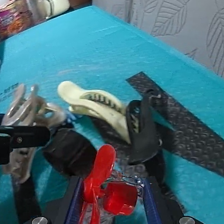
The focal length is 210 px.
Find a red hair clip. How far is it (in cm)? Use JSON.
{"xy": [107, 190], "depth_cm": 10.5}
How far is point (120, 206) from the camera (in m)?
0.105
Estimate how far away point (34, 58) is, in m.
0.367
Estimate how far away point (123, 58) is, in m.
0.288
